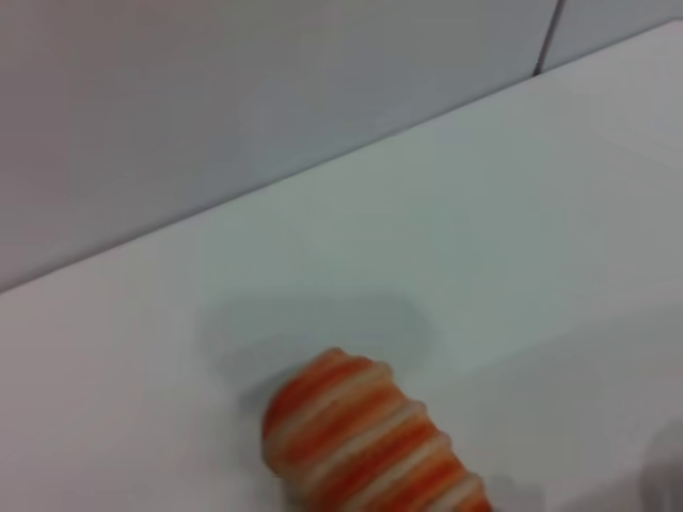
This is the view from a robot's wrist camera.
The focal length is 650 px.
In this image, the point at (632, 86) is behind the point at (114, 83) by roughly 11.6 cm.
In this image, the point at (448, 210) is behind the point at (118, 475) by roughly 5.6 cm.
Measured point to point, the point at (340, 165) and the point at (632, 86) are 17.1 cm apart.
The camera sees the point at (266, 270) at a depth of 32.5 cm.
From the lens, the point at (340, 165) is about 35.3 cm away.
